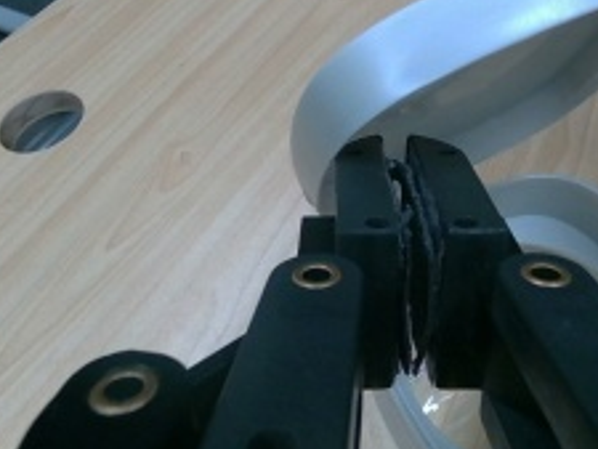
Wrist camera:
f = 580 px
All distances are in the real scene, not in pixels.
the point at [461, 237] to the point at [381, 67] straight line ... 35mm
the point at [256, 160] → the point at [62, 126] length ... 126mm
depth difference (the point at [99, 224] farther than the point at [516, 296]) ... 223mm
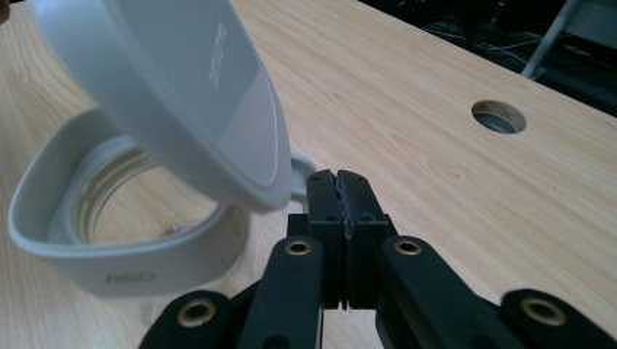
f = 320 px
the collar at [124, 246] to the point at [512, 77] straight line ... 390mm
the point at [221, 231] → the point at [118, 329] length ... 118mm
depth difference (the point at [549, 77] farther than the point at [221, 231]) ... 1398mm
